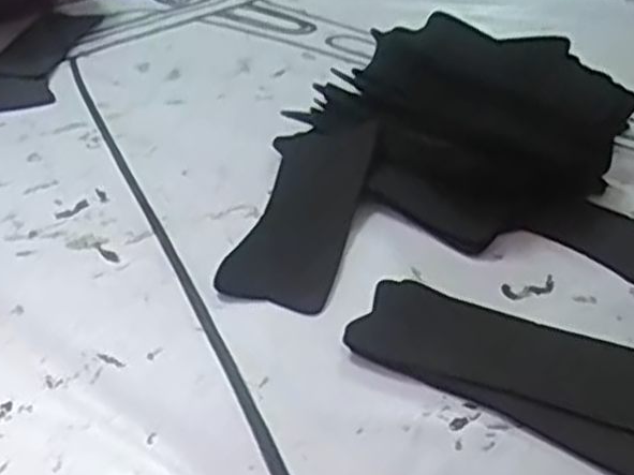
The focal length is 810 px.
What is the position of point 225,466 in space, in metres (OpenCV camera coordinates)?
(-0.043, 0.109, 0.384)

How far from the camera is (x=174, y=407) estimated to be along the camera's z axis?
417 mm

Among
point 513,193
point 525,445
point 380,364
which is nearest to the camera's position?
point 525,445

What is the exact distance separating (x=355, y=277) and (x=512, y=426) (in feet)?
0.485

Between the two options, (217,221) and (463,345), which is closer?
(463,345)

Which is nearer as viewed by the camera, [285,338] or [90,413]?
[90,413]

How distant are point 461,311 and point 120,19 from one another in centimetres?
65.1

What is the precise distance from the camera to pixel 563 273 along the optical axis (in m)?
0.523

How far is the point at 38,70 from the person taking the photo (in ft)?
2.663

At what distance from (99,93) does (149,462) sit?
0.471 m

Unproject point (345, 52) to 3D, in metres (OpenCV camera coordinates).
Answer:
(0.032, -0.200, 0.879)

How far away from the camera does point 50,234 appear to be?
0.555 m

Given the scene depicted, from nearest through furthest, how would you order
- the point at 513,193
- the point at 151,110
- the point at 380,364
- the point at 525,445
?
1. the point at 525,445
2. the point at 380,364
3. the point at 513,193
4. the point at 151,110

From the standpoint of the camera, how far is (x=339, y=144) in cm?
62.8

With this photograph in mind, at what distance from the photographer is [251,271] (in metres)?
0.513

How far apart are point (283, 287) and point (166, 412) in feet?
0.395

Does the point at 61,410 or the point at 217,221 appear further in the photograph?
the point at 217,221

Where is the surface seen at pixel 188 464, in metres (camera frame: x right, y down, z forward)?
(-0.061, 0.108, 0.384)

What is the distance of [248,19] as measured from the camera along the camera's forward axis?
96.5cm

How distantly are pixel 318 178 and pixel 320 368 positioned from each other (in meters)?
0.200

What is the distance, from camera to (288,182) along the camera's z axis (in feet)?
1.988

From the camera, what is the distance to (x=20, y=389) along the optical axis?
42.6 centimetres

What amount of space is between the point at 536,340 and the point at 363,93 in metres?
0.284
